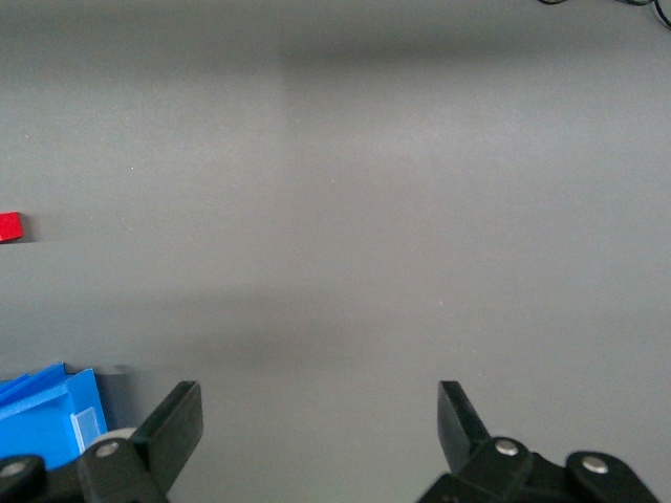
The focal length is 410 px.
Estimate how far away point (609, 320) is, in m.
0.56
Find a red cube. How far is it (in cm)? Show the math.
Pixel: (11, 220)
Edge pixels: (11, 213), (11, 239)
Size in pixels = 239 - 213 = 26 px
True size ~ 3.6 cm
Distance from the camera = focal length * true size / size in pixels = 410 * 3.6 / 26 = 56.8 cm
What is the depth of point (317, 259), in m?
0.56
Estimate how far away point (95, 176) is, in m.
0.55
